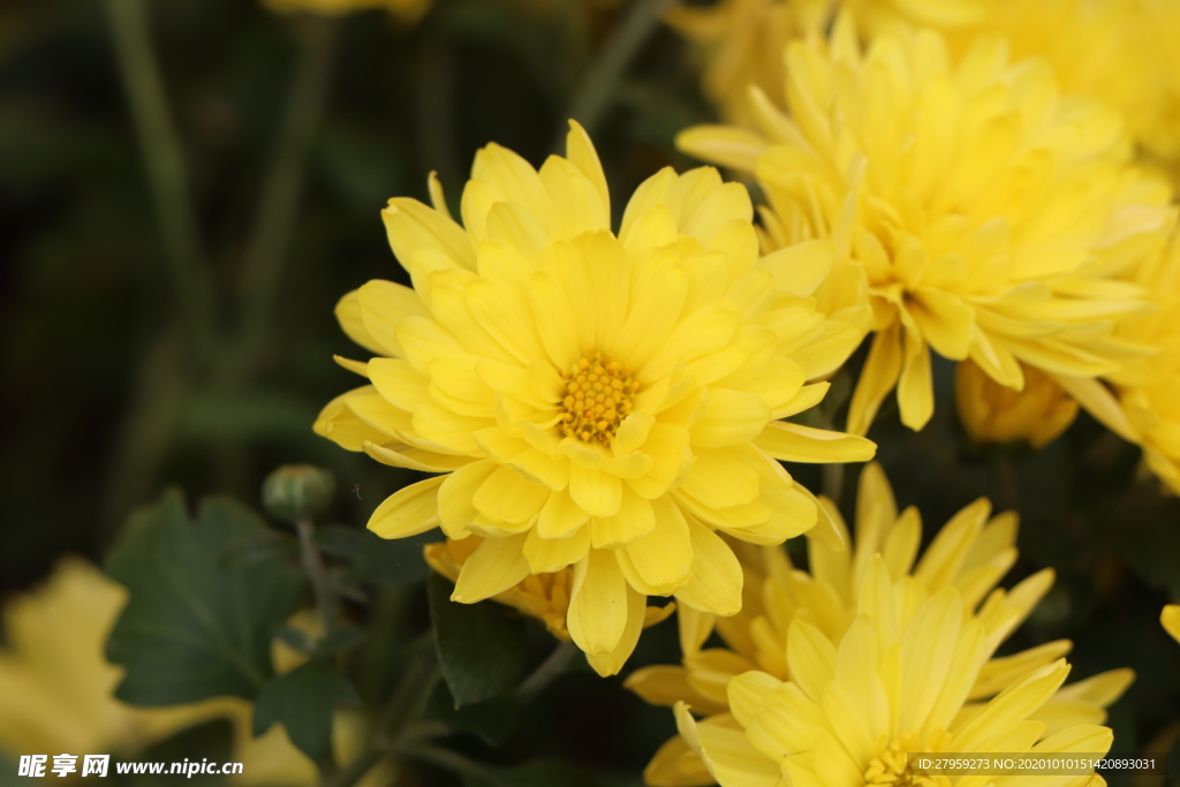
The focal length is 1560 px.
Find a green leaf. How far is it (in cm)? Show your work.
Position in the image: (196, 604)
Edges: (187, 701), (205, 500)
Size in pixels = sqrt((205 - 187)**2 + (701 - 500)**2) = 202 px
Real size ~ 2.6 cm
Depth = focal length * real size / size in pixels = 1560 * 2.6 / 202 = 20.1 cm
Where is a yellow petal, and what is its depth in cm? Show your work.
Position in the image: (812, 444)
Edges: (756, 438), (876, 451)
Size in pixels = sqrt((876 - 756)**2 + (451 - 438)**2) = 121 px
Real size ~ 1.3 cm
Depth = focal length * real size / size in pixels = 1560 * 1.3 / 121 = 16.8 cm
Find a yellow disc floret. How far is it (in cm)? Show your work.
Position in the image: (596, 398)
Edges: (585, 441), (605, 353)
Size in pixels = sqrt((605 - 585)**2 + (441 - 353)**2) = 90 px
Real size ~ 1.0 cm
Depth = focal length * real size / size in pixels = 1560 * 1.0 / 90 = 17.3 cm
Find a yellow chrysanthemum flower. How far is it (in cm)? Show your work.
Position in the image: (594, 384)
Edges: (353, 294), (863, 459)
Size in pixels = sqrt((863 - 353)**2 + (459 - 294)**2) = 536 px
Real size ~ 5.6 cm
Depth = focal length * real size / size in pixels = 1560 * 5.6 / 536 = 16.3 cm
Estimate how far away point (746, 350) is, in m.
0.162
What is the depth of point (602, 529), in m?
0.159
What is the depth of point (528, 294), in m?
0.166
